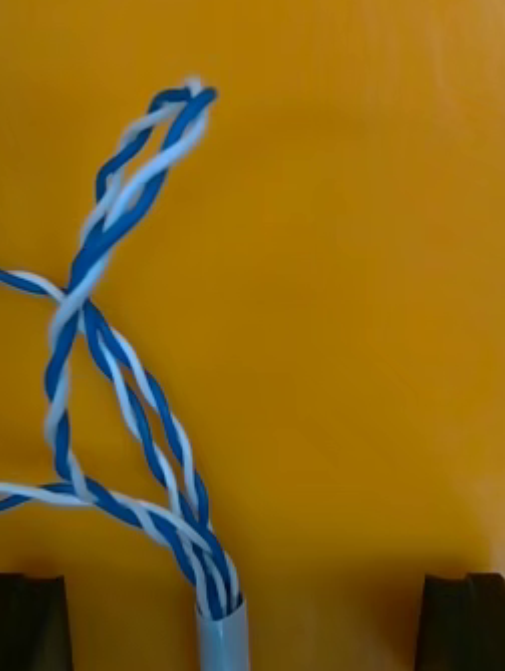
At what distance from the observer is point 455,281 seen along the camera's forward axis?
9.4cm

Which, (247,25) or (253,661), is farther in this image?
(253,661)

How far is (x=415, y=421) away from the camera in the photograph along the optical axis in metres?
0.100

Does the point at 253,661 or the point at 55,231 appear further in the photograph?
the point at 253,661

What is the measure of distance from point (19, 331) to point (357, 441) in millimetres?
43

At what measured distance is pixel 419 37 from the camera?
0.278ft

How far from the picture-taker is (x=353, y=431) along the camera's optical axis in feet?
0.330

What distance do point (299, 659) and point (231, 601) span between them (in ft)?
0.046

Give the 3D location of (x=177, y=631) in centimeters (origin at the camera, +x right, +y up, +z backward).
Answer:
(-1.0, -3.8, -11.0)

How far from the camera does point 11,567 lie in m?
0.106

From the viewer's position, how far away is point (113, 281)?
0.306 ft

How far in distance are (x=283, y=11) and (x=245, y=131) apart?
14mm

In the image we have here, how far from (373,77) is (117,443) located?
54 mm

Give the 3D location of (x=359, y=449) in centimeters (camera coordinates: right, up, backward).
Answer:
(1.3, -1.4, -10.1)

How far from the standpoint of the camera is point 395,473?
10.3 centimetres

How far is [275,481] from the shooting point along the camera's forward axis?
10.2cm

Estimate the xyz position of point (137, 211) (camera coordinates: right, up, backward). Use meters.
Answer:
(-0.013, 0.014, -0.091)

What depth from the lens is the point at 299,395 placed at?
0.099 metres
